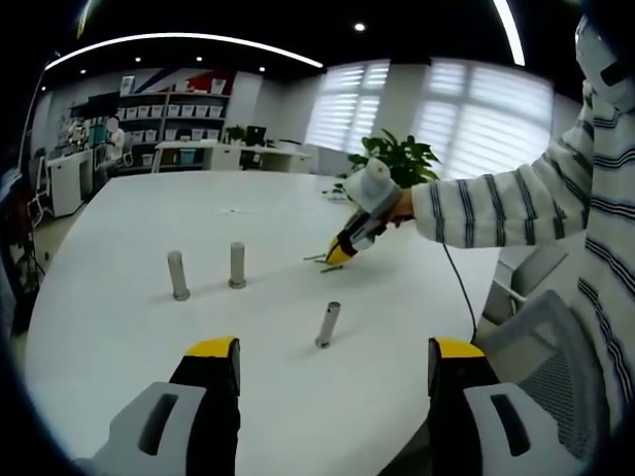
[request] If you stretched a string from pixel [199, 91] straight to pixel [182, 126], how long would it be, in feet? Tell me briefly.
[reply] Looks like 2.8 ft.
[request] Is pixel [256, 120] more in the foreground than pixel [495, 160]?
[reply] No
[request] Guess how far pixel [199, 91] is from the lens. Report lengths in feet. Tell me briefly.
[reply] Somewhere near 11.3 ft.
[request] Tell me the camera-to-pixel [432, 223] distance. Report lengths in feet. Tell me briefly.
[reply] The depth is 1.0 ft.
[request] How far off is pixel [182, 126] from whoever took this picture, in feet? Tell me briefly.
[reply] 12.0 ft or so.
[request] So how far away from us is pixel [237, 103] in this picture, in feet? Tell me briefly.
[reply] Around 13.9 ft.
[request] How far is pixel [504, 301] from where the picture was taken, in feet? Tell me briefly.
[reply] Somewhere near 3.1 ft.
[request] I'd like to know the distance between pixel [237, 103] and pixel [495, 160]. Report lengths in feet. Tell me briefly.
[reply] Straight line: 16.9 ft.
